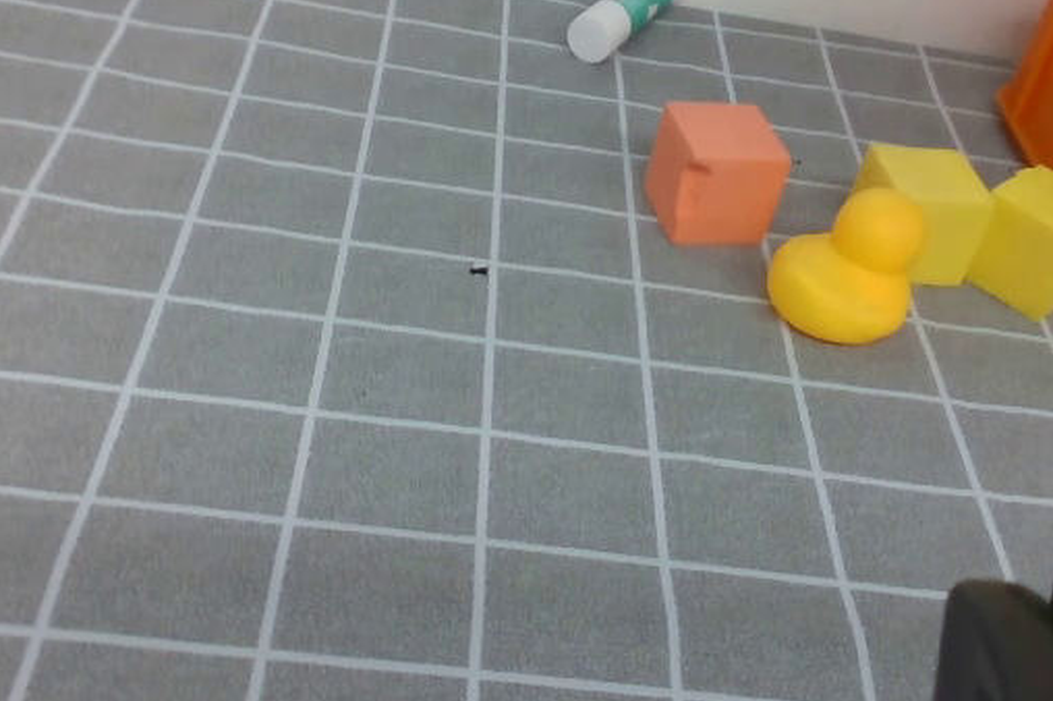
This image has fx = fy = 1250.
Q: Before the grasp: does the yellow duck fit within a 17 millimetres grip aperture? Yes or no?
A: No.
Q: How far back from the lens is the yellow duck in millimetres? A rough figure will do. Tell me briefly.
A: It's 419 millimetres away.
